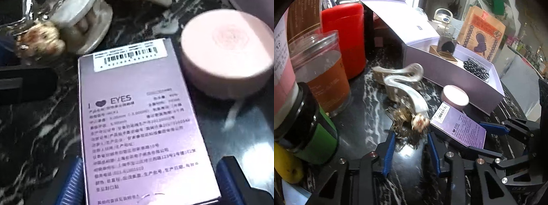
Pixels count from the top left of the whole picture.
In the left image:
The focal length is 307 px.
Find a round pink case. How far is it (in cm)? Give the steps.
Pixel: (229, 52)
Endpoints: (180, 40), (273, 68)
Size in pixels = √((273 - 180)² + (68 - 40)²) = 97 px
True size ≈ 4.8 cm
Distance = focal length · true size / size in pixels = 307 · 4.8 / 97 = 15.2 cm
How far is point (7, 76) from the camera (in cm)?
12.9
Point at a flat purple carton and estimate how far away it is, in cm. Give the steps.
Pixel: (142, 130)
Endpoints: (82, 145), (196, 119)
Size in pixels = √((196 - 82)² + (145 - 119)²) = 117 px
True size ≈ 4.9 cm
Distance = focal length · true size / size in pixels = 307 · 4.9 / 117 = 12.9 cm
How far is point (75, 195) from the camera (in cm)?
10.6
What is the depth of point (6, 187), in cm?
13.0
